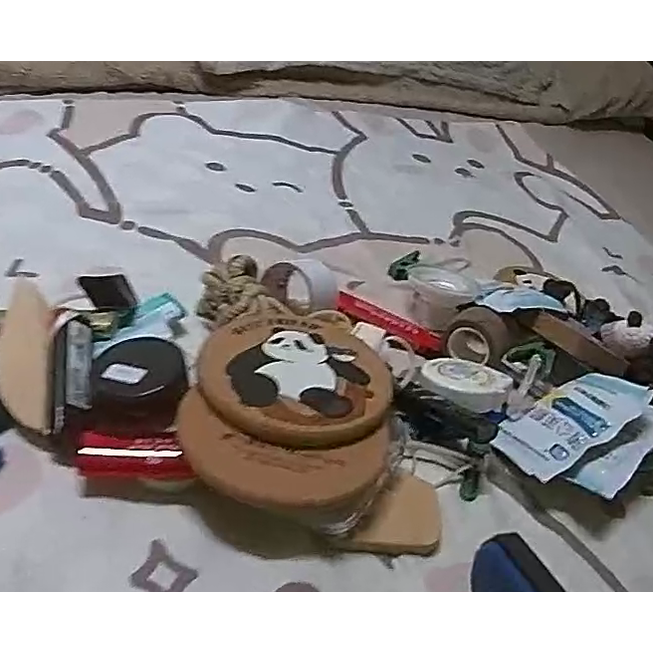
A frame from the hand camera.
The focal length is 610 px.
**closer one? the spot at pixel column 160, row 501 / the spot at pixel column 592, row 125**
spot at pixel column 160, row 501

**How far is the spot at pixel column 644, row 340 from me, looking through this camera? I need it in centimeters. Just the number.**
40.4

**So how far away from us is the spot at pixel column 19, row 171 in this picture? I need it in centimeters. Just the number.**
48.1

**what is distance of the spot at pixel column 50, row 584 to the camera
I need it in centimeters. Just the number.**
21.1

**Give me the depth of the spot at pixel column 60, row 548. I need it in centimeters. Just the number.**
22.6

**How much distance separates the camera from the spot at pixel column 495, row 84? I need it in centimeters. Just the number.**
97.8

